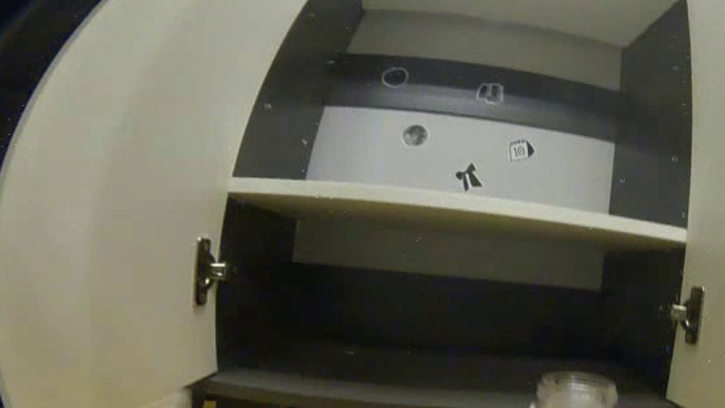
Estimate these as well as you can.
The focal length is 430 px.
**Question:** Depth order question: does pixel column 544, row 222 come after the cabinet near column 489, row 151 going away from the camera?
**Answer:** no

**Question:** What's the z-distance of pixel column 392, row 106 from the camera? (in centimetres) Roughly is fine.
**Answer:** 64 cm

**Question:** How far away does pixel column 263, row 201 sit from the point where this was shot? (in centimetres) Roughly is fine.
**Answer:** 42 cm

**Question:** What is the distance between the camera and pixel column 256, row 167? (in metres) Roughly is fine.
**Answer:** 0.46 m

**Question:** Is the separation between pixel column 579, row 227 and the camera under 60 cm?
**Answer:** yes

